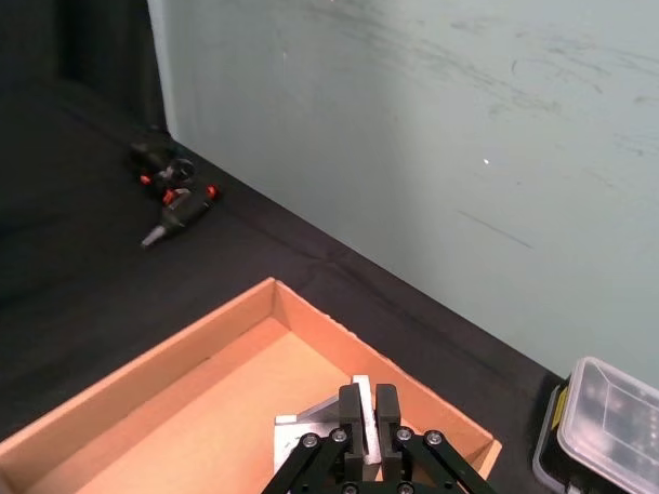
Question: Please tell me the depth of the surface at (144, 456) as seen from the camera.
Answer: In camera coordinates, the surface at (144, 456) has a depth of 25.7 cm.

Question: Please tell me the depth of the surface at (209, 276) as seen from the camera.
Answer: In camera coordinates, the surface at (209, 276) has a depth of 38.8 cm.

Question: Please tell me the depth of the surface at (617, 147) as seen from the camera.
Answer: In camera coordinates, the surface at (617, 147) has a depth of 49.1 cm.

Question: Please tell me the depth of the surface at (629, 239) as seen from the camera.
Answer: In camera coordinates, the surface at (629, 239) has a depth of 52.0 cm.

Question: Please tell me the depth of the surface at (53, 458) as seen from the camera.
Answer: In camera coordinates, the surface at (53, 458) has a depth of 23.9 cm.

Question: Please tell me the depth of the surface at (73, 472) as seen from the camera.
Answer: In camera coordinates, the surface at (73, 472) has a depth of 24.4 cm.

